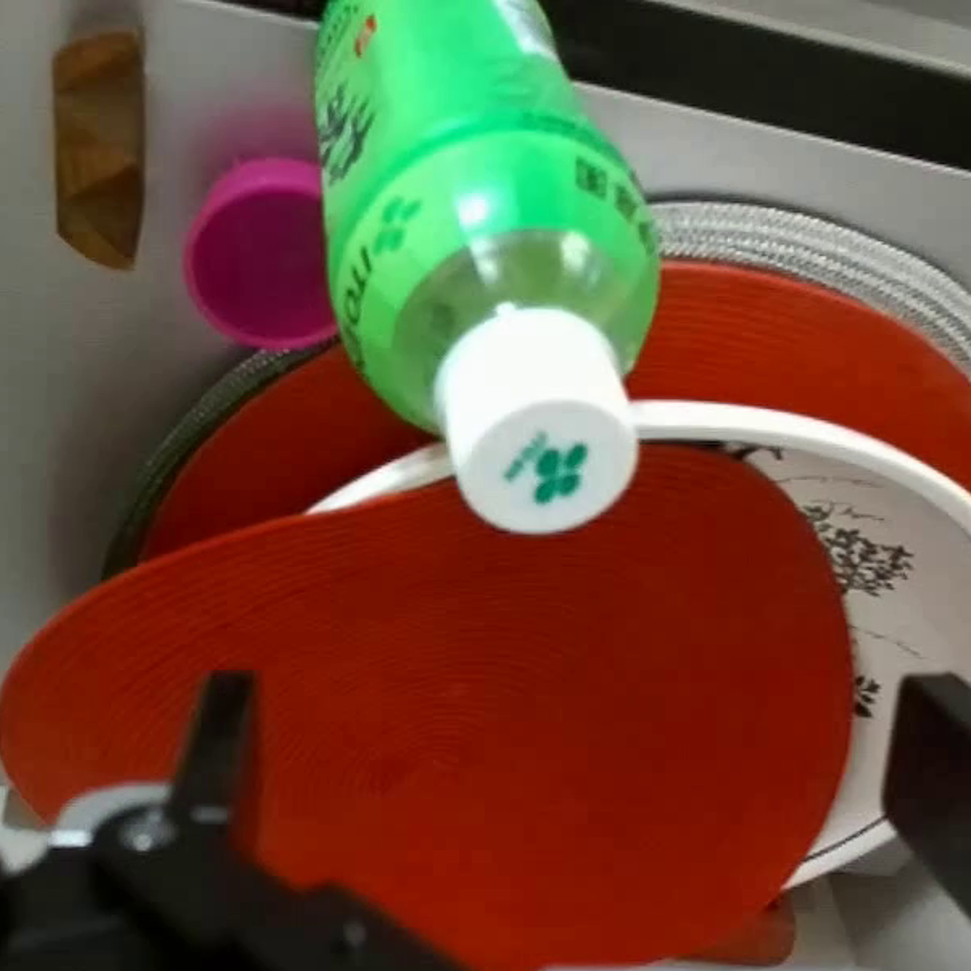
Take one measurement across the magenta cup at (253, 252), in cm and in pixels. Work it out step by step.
True size ≈ 5.7 cm
Endpoints: (245, 162), (263, 348)
Size in pixels = √((263 − 245)² + (348 − 162)²) = 187 px
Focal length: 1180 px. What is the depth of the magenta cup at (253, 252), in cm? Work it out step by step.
Depth = focal length × true size ÷ size in pixels = 1180 × 5.7 ÷ 187 = 36.0 cm
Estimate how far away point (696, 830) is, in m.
0.518
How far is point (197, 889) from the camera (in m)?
0.106
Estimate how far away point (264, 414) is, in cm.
42.3
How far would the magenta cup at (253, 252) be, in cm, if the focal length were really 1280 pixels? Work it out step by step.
Depth = focal length × true size ÷ size in pixels = 1280 × 5.7 ÷ 187 = 39.0 cm
